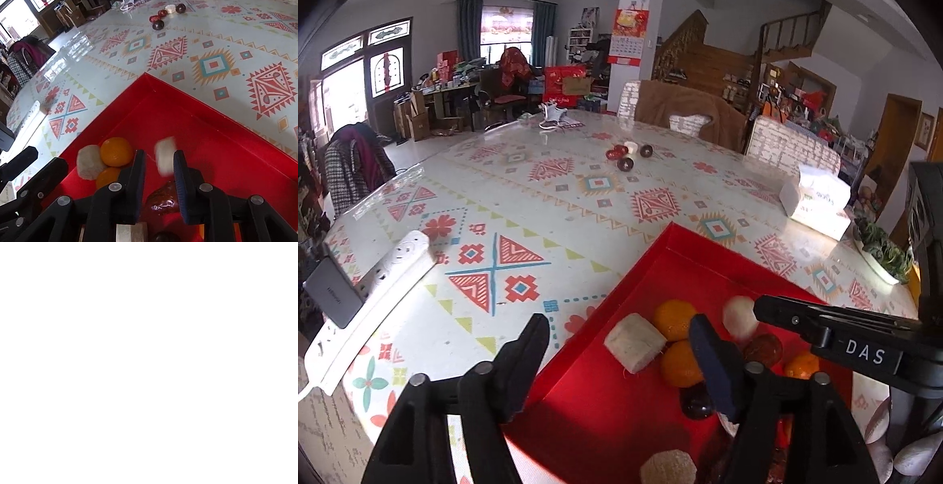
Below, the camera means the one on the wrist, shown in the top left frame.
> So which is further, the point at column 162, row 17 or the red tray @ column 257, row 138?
the point at column 162, row 17
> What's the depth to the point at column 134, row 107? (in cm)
around 23.2cm
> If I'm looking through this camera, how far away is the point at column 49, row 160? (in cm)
around 25.1cm
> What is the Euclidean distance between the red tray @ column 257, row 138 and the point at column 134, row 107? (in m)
around 0.160m
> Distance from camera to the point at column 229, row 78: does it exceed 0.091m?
yes
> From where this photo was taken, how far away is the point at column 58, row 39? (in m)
around 3.590m
